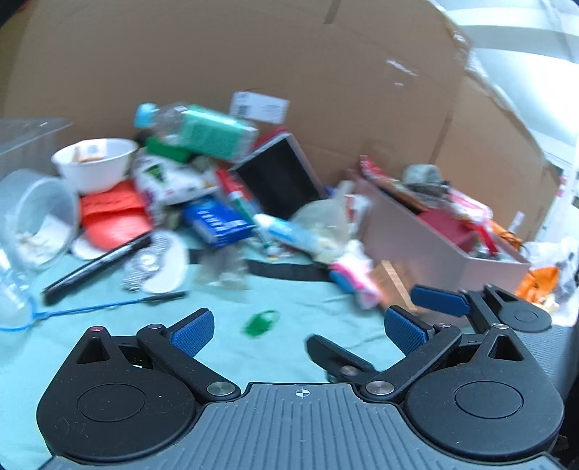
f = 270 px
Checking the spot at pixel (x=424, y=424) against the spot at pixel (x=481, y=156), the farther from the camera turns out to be the spot at pixel (x=481, y=156).
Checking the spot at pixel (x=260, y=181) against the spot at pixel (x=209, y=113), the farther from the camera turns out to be the spot at pixel (x=260, y=181).
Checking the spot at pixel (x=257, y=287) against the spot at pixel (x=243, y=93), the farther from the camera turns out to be the spot at pixel (x=243, y=93).
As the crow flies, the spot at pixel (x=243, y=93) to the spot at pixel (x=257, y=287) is 28.3 cm.
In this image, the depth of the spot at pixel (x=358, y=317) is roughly 29.9 cm.
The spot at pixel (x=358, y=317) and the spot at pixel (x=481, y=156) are 58.8 cm apart.
